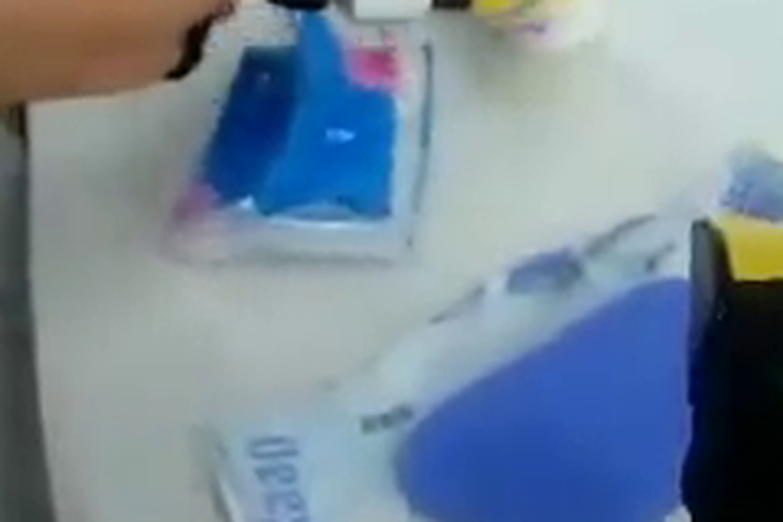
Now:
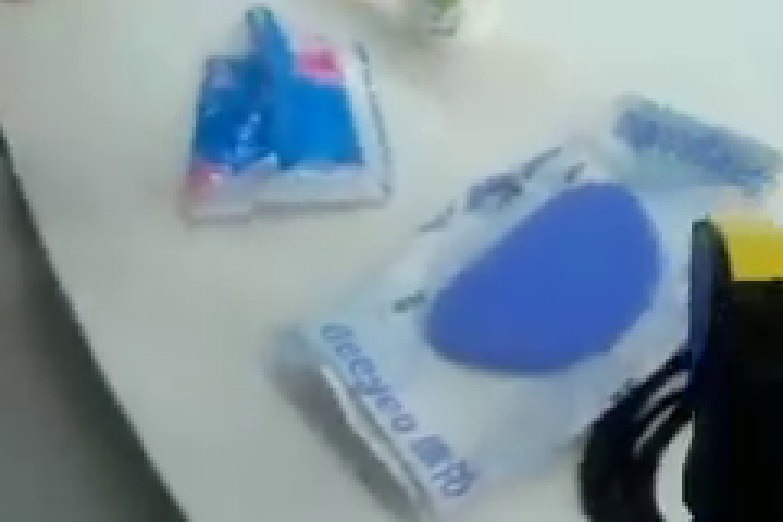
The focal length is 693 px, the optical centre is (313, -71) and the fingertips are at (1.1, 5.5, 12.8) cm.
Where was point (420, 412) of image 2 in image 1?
out of view
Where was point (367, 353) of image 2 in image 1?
[301, 484]
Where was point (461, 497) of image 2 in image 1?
out of view
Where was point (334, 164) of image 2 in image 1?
[340, 212]
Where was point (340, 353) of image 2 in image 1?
[264, 480]
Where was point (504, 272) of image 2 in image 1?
[521, 396]
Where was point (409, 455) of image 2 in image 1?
out of view
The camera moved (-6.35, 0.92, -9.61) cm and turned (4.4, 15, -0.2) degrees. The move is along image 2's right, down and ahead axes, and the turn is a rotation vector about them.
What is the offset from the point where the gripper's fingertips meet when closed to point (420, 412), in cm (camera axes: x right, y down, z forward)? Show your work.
In image 1: out of view, so can't triangulate
Depth by eye ≈ 21.0 cm
Right of the camera ≈ 4.0 cm
Down from the camera ≈ 18.1 cm
Offset = (right, down, depth) − fingertips = (4.0, 18.1, 21.0) − (1.1, 5.5, 12.8) = (2.9, 12.6, 8.2) cm
If I closed now, would that point be between the fingertips? no
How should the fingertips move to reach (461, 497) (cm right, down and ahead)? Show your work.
In image 1: out of view, so can't triangulate
Depth by eye ≈ 17.2 cm
Right of the camera ≈ 5.0 cm
Down from the camera ≈ 19.3 cm
Offset = (right, down, depth) − fingertips = (5.0, 19.3, 17.2) − (1.1, 5.5, 12.8) = (3.9, 13.8, 4.4) cm
If I closed now, would that point be between the fingertips? no
